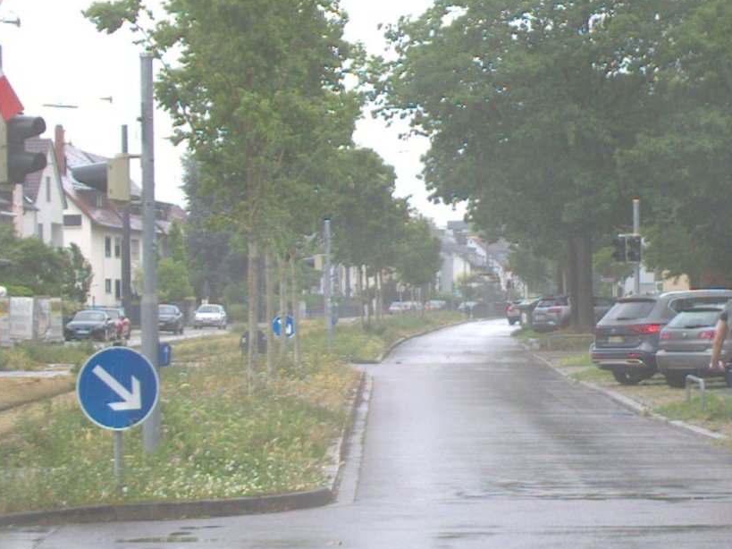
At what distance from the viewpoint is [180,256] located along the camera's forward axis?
26997 mm

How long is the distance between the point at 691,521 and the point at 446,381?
7.41 ft

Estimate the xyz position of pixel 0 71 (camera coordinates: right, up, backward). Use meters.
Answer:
(-2.72, 1.49, -22.90)

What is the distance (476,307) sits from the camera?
72.6 feet

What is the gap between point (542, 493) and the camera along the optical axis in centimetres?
2452

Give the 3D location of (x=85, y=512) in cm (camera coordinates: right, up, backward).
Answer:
(-193, -163, -2109)

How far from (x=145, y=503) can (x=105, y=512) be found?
417mm

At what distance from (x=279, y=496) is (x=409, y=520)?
1477mm

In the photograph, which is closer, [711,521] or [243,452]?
[711,521]

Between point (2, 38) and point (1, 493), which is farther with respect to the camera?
point (2, 38)

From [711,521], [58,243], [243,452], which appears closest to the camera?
[711,521]

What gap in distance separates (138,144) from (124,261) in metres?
0.87

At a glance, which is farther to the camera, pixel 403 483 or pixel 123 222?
pixel 403 483

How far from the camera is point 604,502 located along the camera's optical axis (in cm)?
2325

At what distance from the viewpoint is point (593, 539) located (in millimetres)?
19178

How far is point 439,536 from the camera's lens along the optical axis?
71.9ft

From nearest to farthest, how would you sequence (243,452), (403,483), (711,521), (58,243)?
(711,521) → (58,243) → (243,452) → (403,483)

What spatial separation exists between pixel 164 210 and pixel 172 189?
4526mm

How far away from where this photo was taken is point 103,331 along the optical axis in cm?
2207

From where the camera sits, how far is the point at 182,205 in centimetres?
2703

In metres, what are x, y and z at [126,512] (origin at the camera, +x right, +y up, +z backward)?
(-1.68, -1.66, -21.48)

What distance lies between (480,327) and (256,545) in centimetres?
232

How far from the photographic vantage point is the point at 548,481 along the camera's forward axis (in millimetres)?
22257
